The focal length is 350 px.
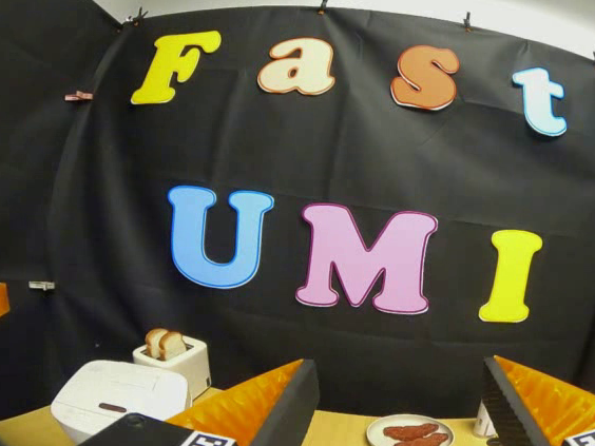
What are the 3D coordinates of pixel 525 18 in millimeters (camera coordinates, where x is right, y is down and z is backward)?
(916, -1053, -973)

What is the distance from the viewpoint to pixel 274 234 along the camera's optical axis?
3.072 ft

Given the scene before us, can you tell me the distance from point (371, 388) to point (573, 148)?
42.06 inches

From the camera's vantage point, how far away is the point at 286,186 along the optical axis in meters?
0.941

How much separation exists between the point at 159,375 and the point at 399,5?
1.573 meters

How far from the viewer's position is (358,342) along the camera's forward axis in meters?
0.870

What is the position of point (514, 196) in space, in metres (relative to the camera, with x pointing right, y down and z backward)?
(0.611, -0.085, -0.818)

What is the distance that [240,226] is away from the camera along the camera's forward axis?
95.3cm

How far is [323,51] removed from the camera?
951 mm

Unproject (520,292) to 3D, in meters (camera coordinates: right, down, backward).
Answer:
(0.615, 0.237, -0.787)

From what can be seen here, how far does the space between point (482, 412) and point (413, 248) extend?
52.0 centimetres

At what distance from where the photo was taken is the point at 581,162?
2.553 ft

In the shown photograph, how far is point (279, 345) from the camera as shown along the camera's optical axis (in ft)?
3.007

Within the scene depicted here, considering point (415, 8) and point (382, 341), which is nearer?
point (382, 341)

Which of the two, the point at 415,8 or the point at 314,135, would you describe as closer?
the point at 314,135

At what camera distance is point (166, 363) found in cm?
70.7

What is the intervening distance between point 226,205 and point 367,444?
790 millimetres

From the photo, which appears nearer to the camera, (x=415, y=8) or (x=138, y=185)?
(x=138, y=185)

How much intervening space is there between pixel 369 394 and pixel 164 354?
1.892 feet

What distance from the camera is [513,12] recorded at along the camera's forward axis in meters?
0.993

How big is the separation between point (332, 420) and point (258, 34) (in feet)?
4.294
